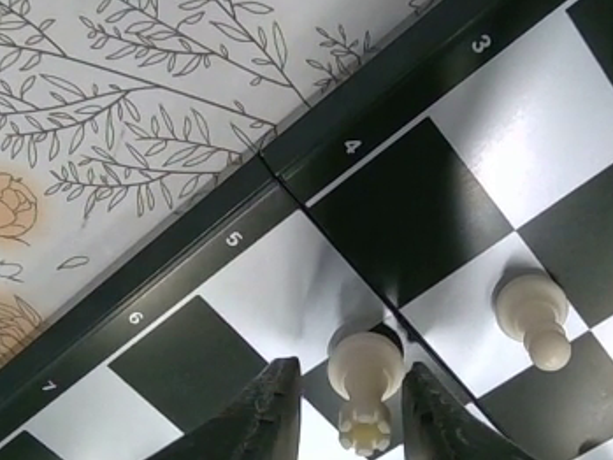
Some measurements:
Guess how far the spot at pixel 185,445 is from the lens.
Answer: 3.7 in.
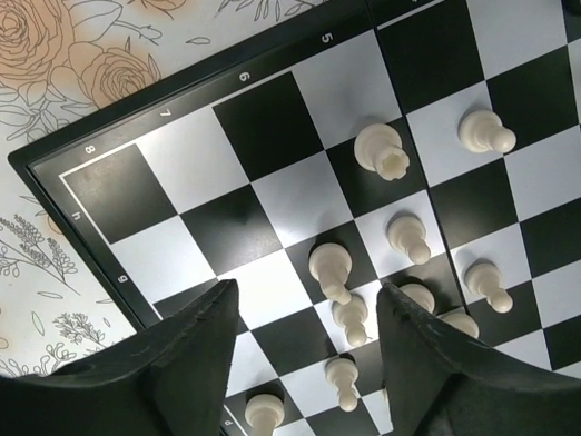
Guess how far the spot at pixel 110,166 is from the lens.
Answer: 6.5 in.
